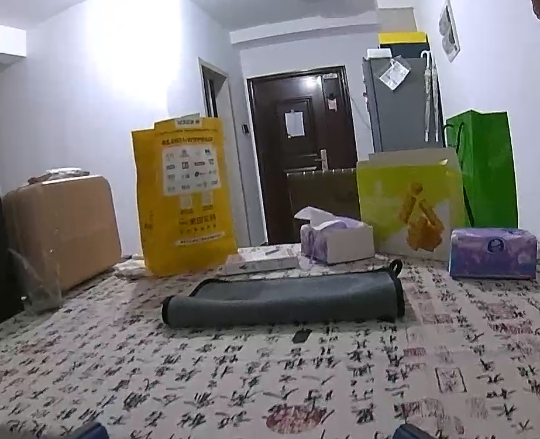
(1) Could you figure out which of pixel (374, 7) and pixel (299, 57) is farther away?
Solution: Pixel (299, 57) is further away.
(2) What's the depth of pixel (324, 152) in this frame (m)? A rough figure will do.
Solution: Its depth is about 5.1 meters.
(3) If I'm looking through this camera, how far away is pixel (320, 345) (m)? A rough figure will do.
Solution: That's 0.4 meters.
